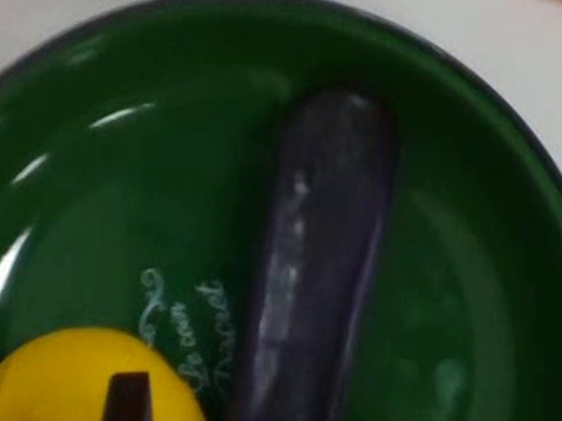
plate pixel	<89, 205>
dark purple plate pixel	Not visible.
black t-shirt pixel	Not found.
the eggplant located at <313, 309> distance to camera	313 millimeters.
